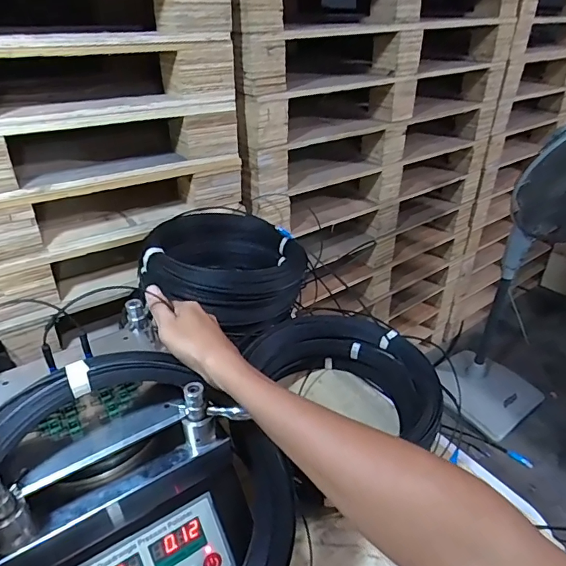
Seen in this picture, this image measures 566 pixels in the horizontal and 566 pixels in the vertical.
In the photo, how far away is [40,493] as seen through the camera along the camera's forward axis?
1.282 ft

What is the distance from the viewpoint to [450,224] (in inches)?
70.13

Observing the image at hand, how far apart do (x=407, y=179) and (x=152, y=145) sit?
85.9 centimetres

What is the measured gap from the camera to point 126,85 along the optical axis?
46.53 inches

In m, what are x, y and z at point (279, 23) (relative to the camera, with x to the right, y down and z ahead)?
(-0.006, -0.541, 0.936)

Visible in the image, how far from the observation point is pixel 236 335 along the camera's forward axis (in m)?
0.775

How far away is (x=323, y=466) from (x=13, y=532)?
26.2 centimetres

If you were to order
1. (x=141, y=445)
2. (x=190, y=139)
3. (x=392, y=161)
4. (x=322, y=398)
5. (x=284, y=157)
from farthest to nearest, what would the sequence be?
(x=392, y=161) → (x=284, y=157) → (x=190, y=139) → (x=322, y=398) → (x=141, y=445)

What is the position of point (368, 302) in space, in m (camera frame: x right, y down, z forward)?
(0.299, 0.067, 1.576)

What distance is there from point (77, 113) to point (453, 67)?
1224 millimetres

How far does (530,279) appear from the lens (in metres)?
2.534

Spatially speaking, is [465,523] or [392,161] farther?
[392,161]

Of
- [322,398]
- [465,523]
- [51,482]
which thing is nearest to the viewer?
[465,523]

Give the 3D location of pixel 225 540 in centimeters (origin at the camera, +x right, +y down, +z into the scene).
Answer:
(-6.0, 26.9, 46.8)

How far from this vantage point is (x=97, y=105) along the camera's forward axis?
820 millimetres

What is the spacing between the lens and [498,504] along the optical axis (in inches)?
11.13

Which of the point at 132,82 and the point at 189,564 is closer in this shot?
the point at 189,564

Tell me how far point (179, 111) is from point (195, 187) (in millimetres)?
164

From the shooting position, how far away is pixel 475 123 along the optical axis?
1486 mm

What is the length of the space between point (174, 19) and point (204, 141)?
0.223 m

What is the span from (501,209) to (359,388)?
1.288m

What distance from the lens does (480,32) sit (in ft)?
4.495

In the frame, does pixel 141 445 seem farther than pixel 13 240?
No
